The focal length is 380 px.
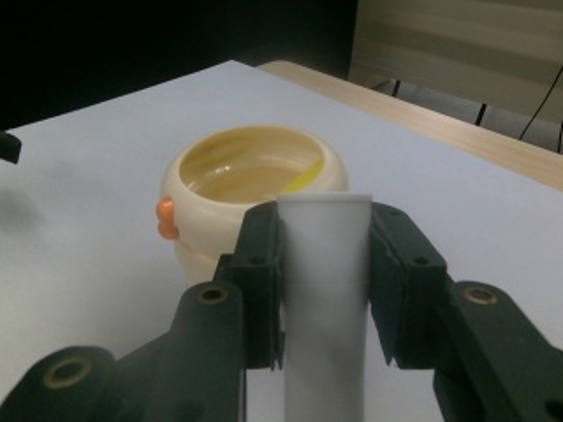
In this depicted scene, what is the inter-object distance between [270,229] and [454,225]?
253 mm

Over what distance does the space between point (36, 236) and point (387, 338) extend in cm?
32.9

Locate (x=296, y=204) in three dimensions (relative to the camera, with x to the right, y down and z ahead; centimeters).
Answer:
(0.4, -0.1, 9.1)

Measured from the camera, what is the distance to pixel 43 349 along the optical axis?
23.6cm

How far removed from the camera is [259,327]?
0.075 metres

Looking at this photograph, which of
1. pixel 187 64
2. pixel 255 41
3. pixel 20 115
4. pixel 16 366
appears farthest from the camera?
pixel 255 41

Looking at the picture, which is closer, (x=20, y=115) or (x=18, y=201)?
(x=18, y=201)

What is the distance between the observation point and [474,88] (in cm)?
137.4

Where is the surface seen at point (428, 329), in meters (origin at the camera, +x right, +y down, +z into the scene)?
(0.029, 0.023, 0.074)

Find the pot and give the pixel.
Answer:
(255,197)

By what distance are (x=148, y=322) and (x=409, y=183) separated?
24.3cm

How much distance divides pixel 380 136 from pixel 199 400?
1.303 feet

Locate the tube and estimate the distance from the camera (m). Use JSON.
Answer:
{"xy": [324, 291], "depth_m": 0.091}

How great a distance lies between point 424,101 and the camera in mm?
1926

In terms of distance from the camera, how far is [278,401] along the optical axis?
0.668ft

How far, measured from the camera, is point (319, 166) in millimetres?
201

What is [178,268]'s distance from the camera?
281mm

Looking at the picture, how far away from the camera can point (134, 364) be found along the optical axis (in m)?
0.062

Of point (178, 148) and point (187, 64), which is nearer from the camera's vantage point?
point (178, 148)
